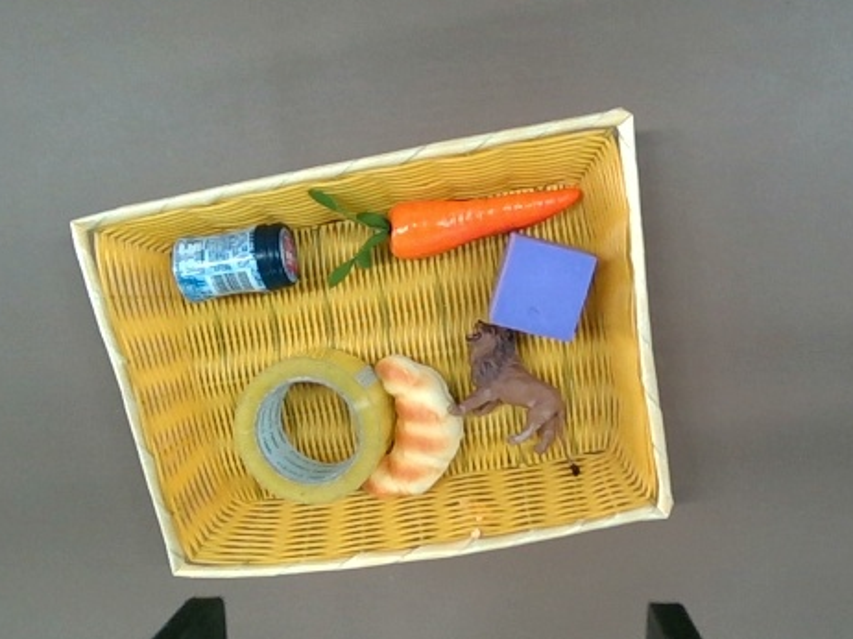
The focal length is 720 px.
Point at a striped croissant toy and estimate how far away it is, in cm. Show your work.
Pixel: (431, 434)
Edges: (409, 493), (422, 367)
Span in the image = sqrt((422 - 409)**2 + (493 - 367)**2) = 127 px
Physical span ~ 10.1 cm
Distance = focal length * physical span / span in the image = 720 * 10.1 / 127 = 57.3 cm
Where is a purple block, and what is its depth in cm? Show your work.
Pixel: (545, 277)
Edges: (530, 333), (554, 244)
Span in the image = sqrt((554 - 530)**2 + (333 - 244)**2) = 92 px
Physical span ~ 6.3 cm
Distance = focal length * physical span / span in the image = 720 * 6.3 / 92 = 49.3 cm
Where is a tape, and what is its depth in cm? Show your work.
Pixel: (283, 468)
Edges: (246, 466), (382, 388)
Span in the image = sqrt((382 - 246)**2 + (466 - 388)**2) = 157 px
Physical span ~ 11.8 cm
Distance = focal length * physical span / span in the image = 720 * 11.8 / 157 = 54.1 cm
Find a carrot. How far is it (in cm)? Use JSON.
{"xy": [421, 228], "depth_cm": 51.0}
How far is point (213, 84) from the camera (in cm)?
52.9
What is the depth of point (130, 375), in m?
0.52
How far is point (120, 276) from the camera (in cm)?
51.6
